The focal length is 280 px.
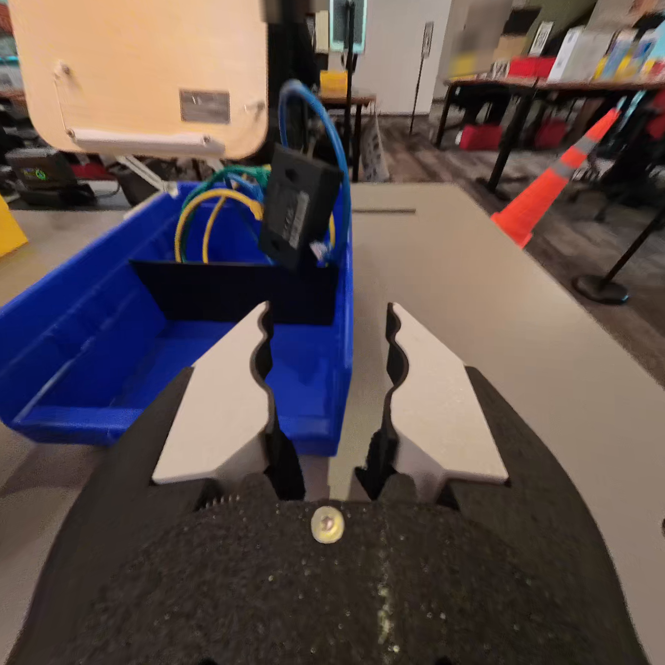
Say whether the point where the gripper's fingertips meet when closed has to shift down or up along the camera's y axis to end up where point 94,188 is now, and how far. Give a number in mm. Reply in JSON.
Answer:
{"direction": "up", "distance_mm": 302}

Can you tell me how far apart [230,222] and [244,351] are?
31.3cm

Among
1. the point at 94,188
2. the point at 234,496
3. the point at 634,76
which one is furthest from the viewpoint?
the point at 634,76

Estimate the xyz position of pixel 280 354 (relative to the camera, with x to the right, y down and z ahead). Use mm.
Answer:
(-52, 22, 277)

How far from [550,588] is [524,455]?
0.025 metres

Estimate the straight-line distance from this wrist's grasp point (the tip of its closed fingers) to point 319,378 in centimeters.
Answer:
12.0

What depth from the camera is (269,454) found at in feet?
0.241

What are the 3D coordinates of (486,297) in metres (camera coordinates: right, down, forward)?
(0.191, -0.043, 0.348)

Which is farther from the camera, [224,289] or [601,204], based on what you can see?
[601,204]

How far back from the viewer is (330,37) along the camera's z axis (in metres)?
1.414

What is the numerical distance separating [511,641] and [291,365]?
0.238 metres

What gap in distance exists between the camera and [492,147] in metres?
3.672

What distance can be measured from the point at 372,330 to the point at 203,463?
0.832ft

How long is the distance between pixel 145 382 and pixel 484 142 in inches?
185.57

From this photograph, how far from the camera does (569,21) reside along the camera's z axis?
408.9 cm

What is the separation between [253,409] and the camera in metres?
0.077

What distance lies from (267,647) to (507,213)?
2147 mm

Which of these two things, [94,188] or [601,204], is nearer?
[94,188]

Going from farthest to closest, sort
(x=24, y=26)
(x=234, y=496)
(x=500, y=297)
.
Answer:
1. (x=24, y=26)
2. (x=500, y=297)
3. (x=234, y=496)

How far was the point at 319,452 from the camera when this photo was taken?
178mm

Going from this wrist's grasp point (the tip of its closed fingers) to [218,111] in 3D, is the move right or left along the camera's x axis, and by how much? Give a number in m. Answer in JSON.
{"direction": "left", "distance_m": 0.159}

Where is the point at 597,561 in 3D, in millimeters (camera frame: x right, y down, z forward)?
(46, 40, 48)

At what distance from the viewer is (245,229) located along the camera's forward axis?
36.1cm

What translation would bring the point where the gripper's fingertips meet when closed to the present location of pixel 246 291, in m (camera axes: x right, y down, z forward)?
(-0.083, -0.025, 0.121)

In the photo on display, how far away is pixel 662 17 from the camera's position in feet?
8.661

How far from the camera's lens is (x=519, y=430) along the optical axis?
0.071 meters

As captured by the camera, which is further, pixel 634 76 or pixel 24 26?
pixel 634 76
